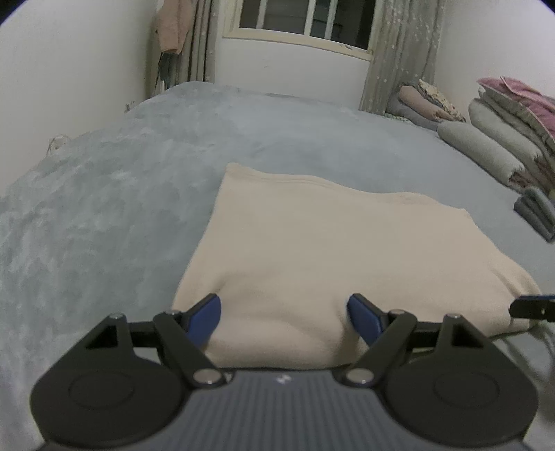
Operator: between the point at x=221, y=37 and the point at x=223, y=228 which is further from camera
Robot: point at x=221, y=37
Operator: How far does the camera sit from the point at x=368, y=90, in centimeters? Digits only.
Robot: 206.0
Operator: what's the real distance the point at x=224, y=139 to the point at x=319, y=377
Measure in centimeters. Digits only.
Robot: 47.2
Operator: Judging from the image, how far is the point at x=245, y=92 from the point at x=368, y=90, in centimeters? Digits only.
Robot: 155.3
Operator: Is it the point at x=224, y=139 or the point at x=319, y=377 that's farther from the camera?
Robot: point at x=224, y=139
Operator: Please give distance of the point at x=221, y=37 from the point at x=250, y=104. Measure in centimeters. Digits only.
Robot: 166.4
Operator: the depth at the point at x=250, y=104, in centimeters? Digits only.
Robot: 81.8
